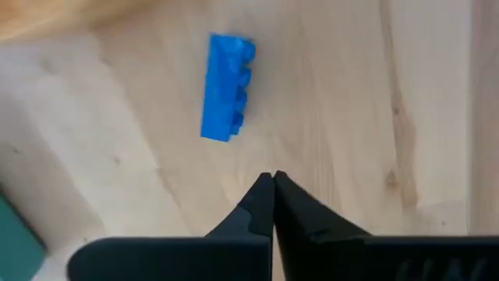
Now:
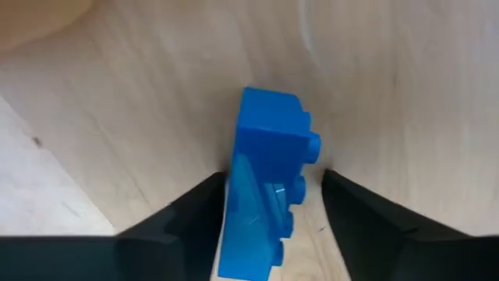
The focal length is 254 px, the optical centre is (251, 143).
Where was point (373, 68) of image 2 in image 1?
[294, 30]
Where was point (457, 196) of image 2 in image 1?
[358, 121]
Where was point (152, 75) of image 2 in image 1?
[175, 29]
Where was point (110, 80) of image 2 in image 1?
[153, 32]
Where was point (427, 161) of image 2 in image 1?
[334, 92]
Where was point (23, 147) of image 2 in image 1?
[98, 71]
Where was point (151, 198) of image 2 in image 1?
[166, 111]
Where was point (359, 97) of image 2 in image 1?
[288, 47]
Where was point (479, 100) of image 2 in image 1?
[357, 52]
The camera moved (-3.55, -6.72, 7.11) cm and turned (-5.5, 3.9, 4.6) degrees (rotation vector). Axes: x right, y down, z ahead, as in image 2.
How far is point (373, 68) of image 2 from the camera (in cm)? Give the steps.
Match in image 1: (294, 30)
Lens distortion: small
With the camera's turn undone = (294, 30) rotated by (5.5, -3.9, -4.6) degrees = (268, -2)
Disparity in x = 268 - 373 = -105 px
Pixels from centre = 268 - 251 = 17 px
Depth = (focal length * move right - pixels from centre * move ahead) / disparity = (254 * (-3.55) - 17 * 7.11) / (-105) = (-901.7 - 120.87) / (-105) = -1022.57 / (-105) = 9.7 cm
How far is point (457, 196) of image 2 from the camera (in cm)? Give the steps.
Match in image 1: (358, 121)
Lens distortion: small
With the camera's turn undone = (358, 121) rotated by (5.5, -3.9, -4.6) degrees = (337, 89)
Disparity in x = 337 - 457 = -120 px
Pixels from centre = 337 - 251 = 86 px
Depth = (focal length * move right - pixels from centre * move ahead) / disparity = (254 * (-3.55) - 86 * 7.11) / (-120) = (-901.7 - 611.46) / (-120) = -1513.16 / (-120) = 12.6 cm
